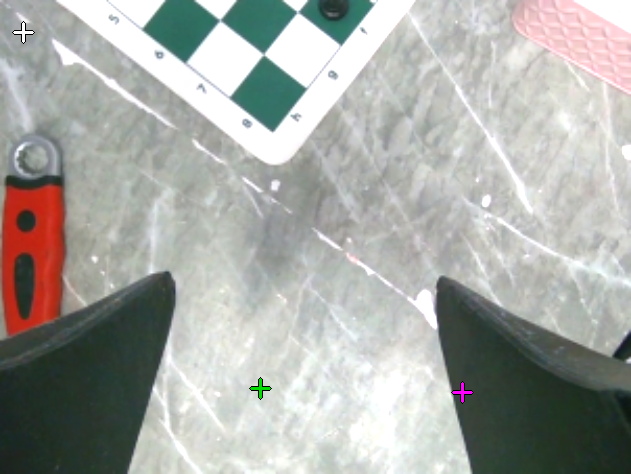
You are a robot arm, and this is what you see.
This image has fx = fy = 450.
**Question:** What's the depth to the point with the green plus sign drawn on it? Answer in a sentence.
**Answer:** It's 0.301 m away.

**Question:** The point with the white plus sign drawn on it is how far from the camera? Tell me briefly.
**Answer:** Close to 0.299 m.

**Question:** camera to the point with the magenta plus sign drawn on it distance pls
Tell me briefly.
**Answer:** 0.121 m or so.

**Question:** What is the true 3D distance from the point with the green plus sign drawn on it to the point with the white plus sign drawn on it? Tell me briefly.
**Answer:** Best guess: 0.283 m.

